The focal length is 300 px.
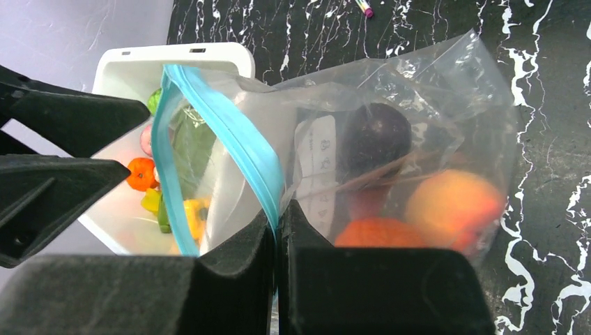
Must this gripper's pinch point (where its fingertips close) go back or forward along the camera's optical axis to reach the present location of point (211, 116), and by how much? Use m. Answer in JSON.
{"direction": "back", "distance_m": 0.026}

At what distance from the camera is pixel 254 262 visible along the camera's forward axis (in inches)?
2.87

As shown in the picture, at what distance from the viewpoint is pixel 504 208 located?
11.88 inches

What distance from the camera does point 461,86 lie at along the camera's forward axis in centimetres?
33.4

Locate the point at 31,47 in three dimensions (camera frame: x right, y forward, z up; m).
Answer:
(-0.488, 0.551, 0.228)

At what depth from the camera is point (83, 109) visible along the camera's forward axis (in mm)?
210

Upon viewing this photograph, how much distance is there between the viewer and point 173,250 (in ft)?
1.593

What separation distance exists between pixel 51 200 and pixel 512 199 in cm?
37.8

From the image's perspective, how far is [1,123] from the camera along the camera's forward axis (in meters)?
0.201

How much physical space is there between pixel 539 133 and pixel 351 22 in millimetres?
274

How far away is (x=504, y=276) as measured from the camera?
295 mm

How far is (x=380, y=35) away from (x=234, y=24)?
1.013 feet

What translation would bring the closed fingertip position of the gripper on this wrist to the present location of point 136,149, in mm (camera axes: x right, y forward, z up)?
(-333, 495, 62)

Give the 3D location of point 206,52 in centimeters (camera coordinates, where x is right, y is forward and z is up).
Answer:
(-11.1, 37.6, 14.7)

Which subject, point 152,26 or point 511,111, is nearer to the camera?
point 511,111

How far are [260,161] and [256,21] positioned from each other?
0.511 metres

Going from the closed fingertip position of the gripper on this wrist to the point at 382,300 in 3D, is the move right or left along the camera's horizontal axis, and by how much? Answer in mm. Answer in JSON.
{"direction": "right", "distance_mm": 17}

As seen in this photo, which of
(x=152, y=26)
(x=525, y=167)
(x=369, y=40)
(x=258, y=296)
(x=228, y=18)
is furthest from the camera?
(x=152, y=26)

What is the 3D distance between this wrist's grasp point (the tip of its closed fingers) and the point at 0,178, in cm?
14.3

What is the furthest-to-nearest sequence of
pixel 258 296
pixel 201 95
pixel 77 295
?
1. pixel 201 95
2. pixel 258 296
3. pixel 77 295

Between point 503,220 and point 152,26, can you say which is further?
point 152,26

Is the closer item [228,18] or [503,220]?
[503,220]

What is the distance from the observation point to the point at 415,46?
373mm

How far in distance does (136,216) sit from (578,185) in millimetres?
650

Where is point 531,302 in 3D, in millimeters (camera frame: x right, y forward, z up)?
(222, 282, -124)

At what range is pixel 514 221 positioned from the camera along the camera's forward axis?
0.296 metres

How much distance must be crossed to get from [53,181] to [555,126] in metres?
0.402
